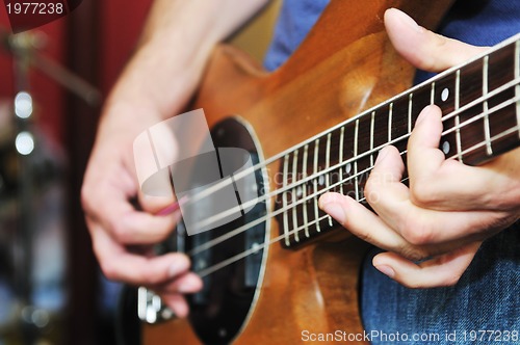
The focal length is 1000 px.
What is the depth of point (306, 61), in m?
0.79
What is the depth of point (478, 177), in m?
0.56
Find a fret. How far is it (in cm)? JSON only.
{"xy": [486, 106], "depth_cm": 55.9}
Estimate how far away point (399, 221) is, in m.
0.59
